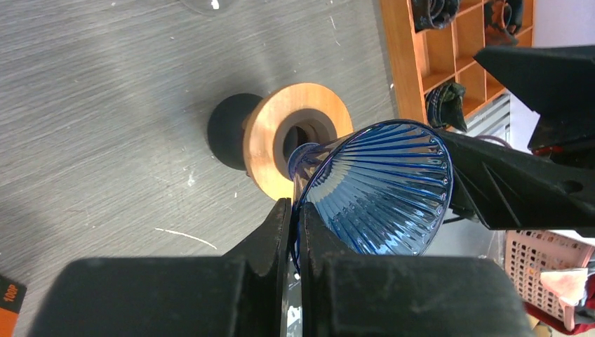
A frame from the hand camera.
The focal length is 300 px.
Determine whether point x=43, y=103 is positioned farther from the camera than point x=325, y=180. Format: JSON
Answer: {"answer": true}
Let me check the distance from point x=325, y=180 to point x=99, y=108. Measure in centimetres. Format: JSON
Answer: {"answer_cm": 23.3}
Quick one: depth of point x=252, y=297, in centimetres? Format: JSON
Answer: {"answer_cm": 4.3}
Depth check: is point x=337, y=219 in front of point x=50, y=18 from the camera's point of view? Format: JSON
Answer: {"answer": true}
